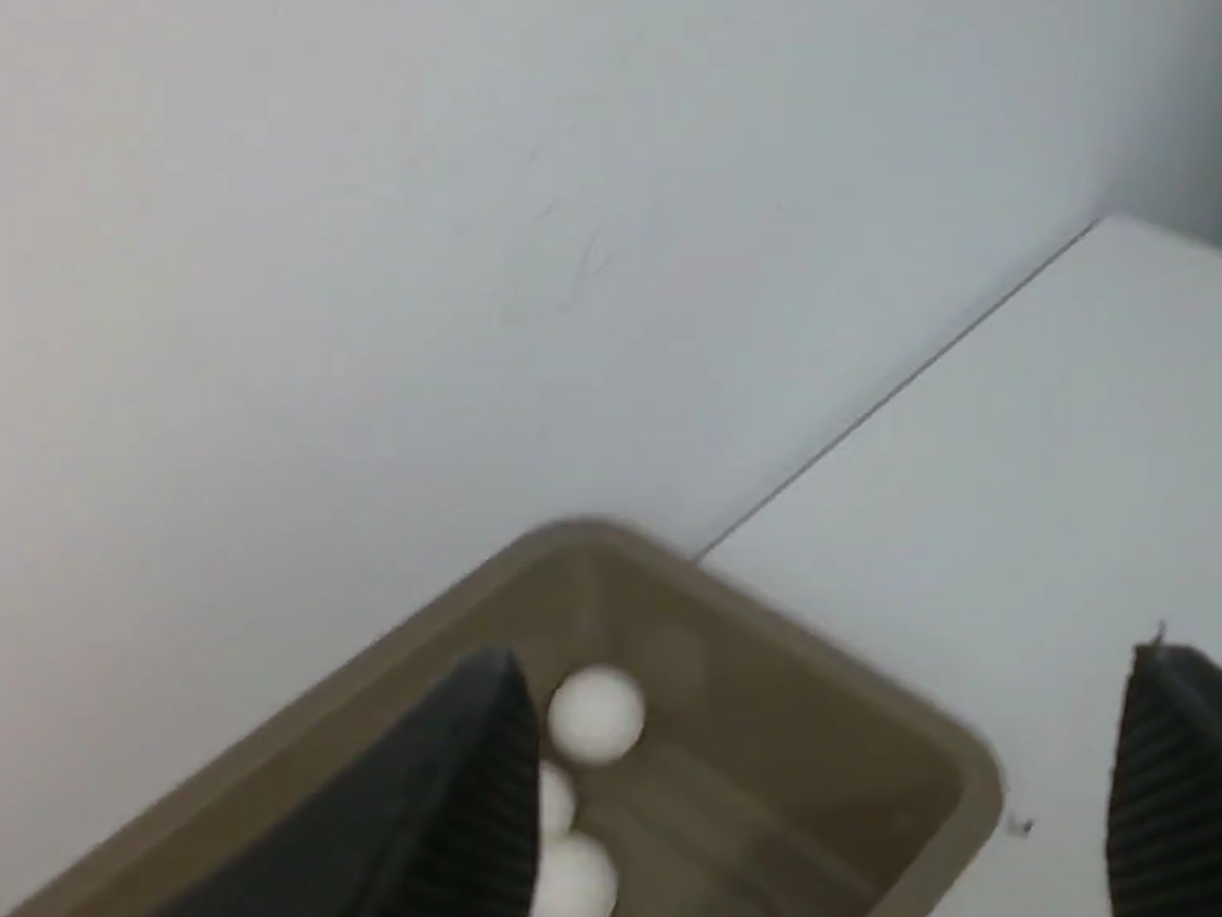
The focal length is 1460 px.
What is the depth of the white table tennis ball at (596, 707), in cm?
59.9
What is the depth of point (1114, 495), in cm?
75.6
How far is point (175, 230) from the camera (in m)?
0.42
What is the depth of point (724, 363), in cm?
68.0
